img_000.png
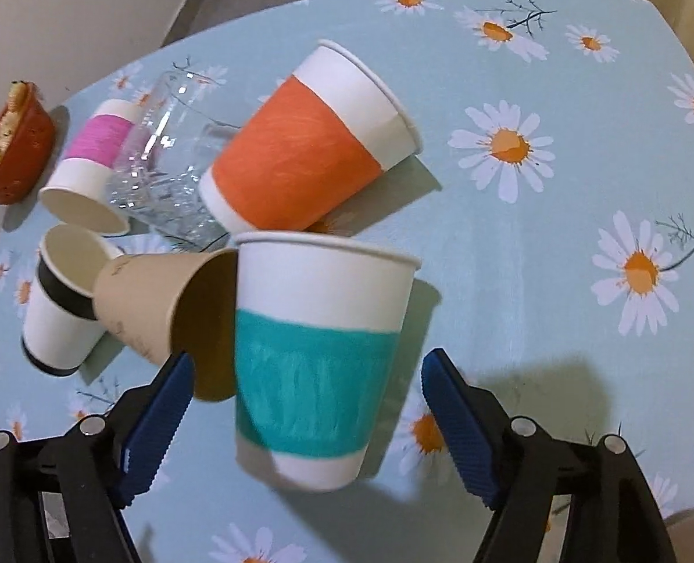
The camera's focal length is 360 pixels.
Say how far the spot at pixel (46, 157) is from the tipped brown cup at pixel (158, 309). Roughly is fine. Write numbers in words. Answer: Fifteen inches.
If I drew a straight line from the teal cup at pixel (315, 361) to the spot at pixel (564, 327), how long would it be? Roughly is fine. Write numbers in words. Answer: Five inches.
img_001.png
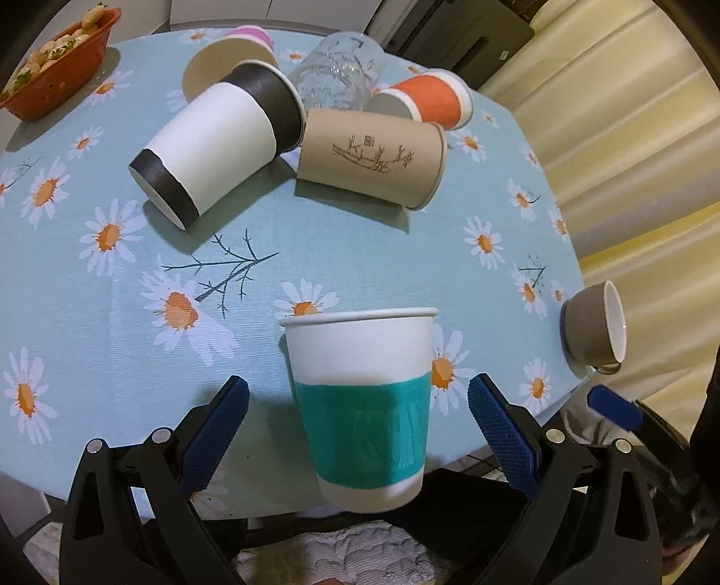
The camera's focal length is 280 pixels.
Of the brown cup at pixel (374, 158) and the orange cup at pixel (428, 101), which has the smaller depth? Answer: The brown cup.
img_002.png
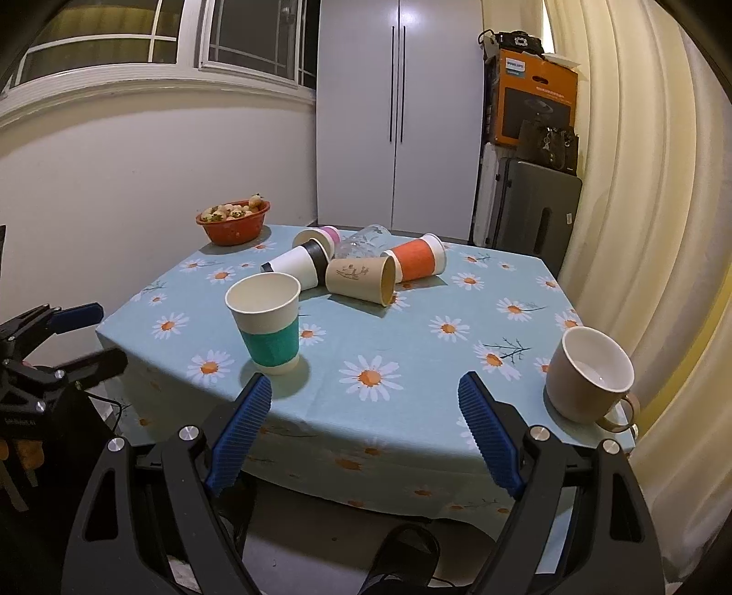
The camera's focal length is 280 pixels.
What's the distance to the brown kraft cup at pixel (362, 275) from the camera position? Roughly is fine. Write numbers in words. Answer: Fifteen inches.
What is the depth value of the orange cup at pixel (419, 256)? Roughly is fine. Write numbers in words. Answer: Seventeen inches.
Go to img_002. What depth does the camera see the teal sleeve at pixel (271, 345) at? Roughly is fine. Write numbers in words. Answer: Ten inches.
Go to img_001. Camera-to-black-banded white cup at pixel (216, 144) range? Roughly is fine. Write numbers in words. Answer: Four inches.
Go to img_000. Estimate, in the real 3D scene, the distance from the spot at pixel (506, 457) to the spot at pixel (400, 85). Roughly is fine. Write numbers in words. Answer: Eight inches.
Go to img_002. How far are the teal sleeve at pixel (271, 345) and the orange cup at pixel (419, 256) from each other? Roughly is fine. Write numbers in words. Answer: Eleven inches.
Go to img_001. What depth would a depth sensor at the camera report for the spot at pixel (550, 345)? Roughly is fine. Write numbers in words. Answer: Ten inches.
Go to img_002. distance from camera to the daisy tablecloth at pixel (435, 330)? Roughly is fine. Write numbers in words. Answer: Fourteen inches.
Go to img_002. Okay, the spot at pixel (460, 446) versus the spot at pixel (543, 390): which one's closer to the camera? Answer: The spot at pixel (460, 446).
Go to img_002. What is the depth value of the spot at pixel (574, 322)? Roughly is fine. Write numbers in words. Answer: Fourteen inches.
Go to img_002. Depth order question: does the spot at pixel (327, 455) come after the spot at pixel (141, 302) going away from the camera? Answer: Nope.
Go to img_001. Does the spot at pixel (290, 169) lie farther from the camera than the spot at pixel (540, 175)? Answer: Nope.
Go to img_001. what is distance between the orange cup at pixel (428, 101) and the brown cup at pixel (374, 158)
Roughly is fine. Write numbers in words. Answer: Four inches.
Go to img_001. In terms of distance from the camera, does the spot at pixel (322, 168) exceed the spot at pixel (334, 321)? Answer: Yep.
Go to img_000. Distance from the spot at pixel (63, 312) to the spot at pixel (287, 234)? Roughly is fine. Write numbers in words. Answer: Six inches.
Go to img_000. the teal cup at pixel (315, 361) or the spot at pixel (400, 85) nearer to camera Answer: The teal cup at pixel (315, 361).
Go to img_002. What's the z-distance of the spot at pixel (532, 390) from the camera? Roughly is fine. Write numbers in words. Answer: Ten inches.
